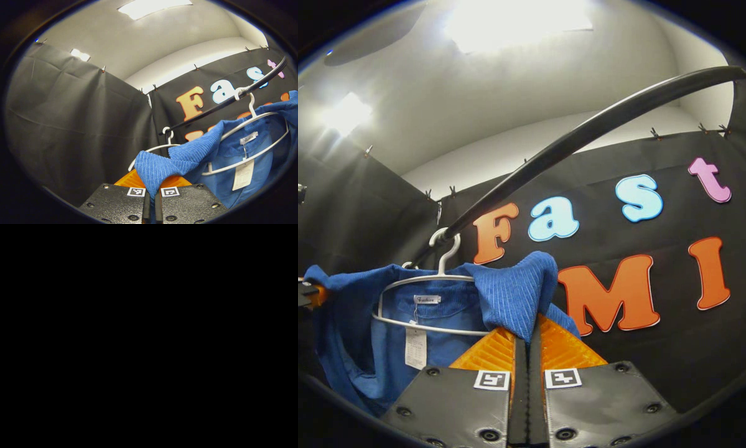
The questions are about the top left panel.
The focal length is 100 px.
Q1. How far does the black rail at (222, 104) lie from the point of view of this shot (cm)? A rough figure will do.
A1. Approximately 22 centimetres.

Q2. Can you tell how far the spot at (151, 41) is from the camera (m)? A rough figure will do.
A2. Approximately 1.39 metres.

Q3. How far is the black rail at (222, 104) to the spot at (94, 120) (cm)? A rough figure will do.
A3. Somewhere around 61 centimetres.

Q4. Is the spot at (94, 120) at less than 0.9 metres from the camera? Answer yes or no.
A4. Yes

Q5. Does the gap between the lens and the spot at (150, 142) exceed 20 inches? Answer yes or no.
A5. Yes

